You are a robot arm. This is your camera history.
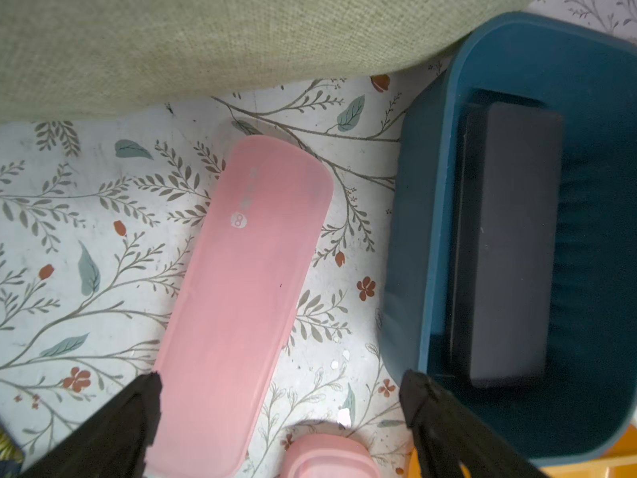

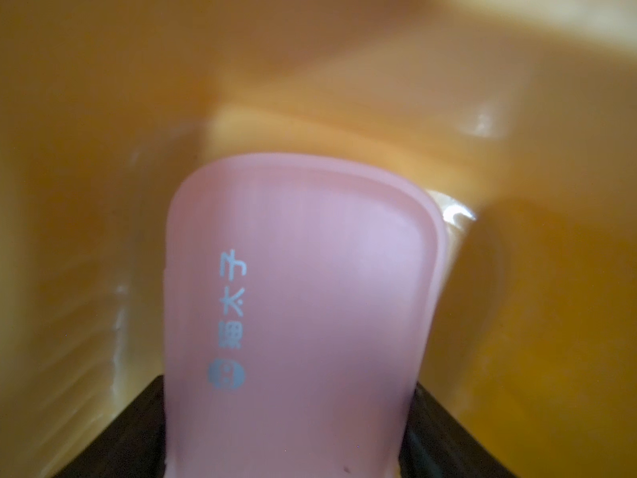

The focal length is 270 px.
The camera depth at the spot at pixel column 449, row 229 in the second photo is 9.0 cm.
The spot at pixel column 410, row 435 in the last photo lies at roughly 7.8 cm from the camera.
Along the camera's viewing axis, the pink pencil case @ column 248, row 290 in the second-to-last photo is 18.4 cm out.
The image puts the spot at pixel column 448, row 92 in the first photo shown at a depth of 14.5 cm.
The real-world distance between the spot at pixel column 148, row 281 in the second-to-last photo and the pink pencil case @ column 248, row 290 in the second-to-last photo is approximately 6.5 cm.
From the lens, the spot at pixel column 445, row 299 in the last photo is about 9.7 cm away.
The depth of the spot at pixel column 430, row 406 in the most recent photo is 7.7 cm.
